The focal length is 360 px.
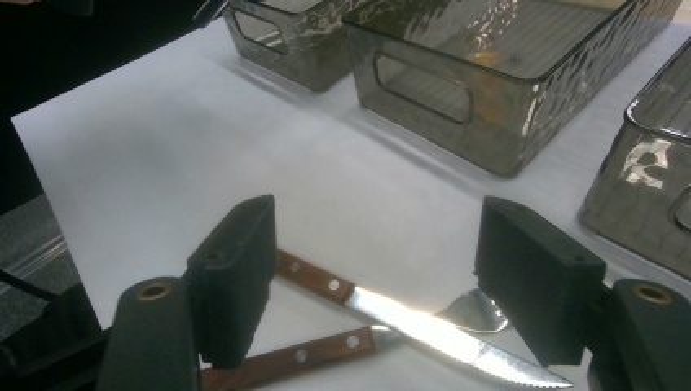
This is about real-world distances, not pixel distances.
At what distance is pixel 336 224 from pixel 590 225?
0.150m

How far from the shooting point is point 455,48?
0.338 metres

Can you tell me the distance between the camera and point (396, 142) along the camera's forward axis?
27.9 centimetres

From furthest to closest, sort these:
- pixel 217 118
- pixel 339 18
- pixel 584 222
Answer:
pixel 217 118 > pixel 339 18 > pixel 584 222

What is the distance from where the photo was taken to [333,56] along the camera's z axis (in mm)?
324

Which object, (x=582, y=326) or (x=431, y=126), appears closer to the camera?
(x=582, y=326)

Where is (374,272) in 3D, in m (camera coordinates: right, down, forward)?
(0.017, 0.046, 0.210)

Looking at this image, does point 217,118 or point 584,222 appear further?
point 217,118

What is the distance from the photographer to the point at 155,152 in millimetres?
323

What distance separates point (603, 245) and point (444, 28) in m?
0.248

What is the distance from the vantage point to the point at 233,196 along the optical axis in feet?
0.886

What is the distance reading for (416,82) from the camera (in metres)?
0.316

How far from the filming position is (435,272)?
203 millimetres

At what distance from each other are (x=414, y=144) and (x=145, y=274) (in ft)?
0.697

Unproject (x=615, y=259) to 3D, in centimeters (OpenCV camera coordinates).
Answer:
(14.6, 3.5, 19.0)

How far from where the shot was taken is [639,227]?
17.6cm

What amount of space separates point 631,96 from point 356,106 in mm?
213
